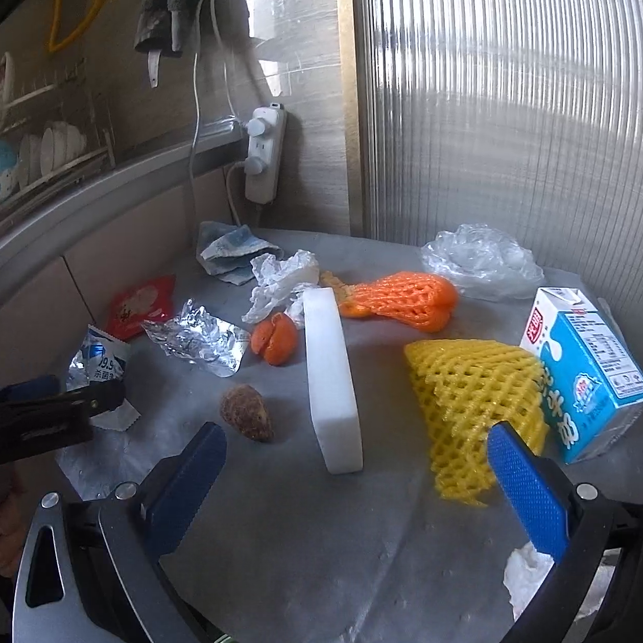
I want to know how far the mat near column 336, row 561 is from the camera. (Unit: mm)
About 130 mm
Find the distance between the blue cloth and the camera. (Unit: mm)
About 334 mm
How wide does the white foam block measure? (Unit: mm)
About 20 mm
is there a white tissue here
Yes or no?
Yes
